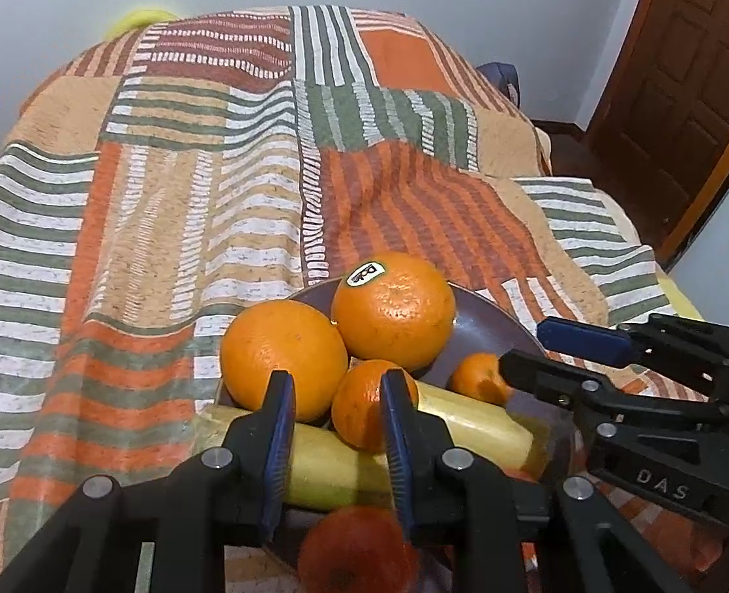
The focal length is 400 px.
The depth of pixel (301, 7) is 50.5 centimeters.
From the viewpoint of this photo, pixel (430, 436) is 9.2 centimeters away.
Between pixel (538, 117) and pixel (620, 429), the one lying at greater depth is pixel (538, 117).
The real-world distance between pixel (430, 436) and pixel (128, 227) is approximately 26.5 centimeters.
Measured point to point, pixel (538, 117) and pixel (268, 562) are 218.0 centimeters apart.
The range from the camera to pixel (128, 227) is 25.6 centimeters.
